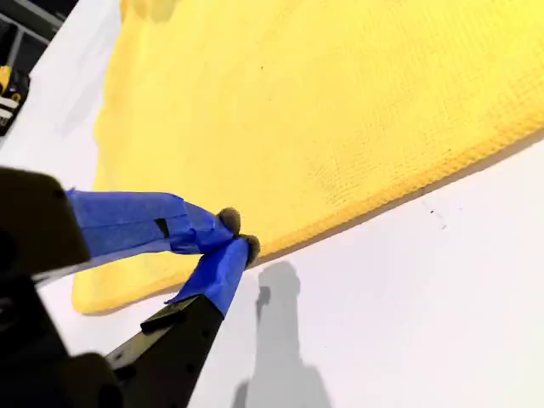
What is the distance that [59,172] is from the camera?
413mm

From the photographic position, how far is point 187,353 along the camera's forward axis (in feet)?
0.284

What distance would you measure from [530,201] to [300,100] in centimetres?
10.7

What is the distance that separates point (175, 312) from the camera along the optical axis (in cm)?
9.3

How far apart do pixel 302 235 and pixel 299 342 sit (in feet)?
0.137

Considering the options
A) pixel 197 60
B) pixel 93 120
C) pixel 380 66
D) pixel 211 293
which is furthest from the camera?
pixel 93 120

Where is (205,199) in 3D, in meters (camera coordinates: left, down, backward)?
(0.038, -0.003, -0.211)

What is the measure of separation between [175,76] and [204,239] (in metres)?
0.200

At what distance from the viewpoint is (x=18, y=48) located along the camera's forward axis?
1.347 meters

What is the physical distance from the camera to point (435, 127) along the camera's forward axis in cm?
13.6

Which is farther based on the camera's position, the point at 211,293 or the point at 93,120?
the point at 93,120

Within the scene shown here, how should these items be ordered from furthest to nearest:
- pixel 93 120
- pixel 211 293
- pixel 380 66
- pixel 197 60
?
1. pixel 93 120
2. pixel 197 60
3. pixel 380 66
4. pixel 211 293

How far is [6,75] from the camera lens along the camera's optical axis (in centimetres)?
61.3

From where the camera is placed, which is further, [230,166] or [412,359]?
[230,166]

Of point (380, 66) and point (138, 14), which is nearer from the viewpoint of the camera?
point (380, 66)

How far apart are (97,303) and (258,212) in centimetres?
13.5

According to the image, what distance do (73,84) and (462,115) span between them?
496 millimetres

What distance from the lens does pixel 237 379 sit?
163mm

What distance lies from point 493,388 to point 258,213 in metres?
0.110

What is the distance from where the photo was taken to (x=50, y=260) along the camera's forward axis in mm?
63

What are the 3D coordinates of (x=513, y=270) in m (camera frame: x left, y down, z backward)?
(-0.068, 0.019, -0.110)

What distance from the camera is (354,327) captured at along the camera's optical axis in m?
0.137

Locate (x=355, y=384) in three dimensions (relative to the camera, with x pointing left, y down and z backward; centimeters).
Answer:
(-2.7, 6.1, -13.1)
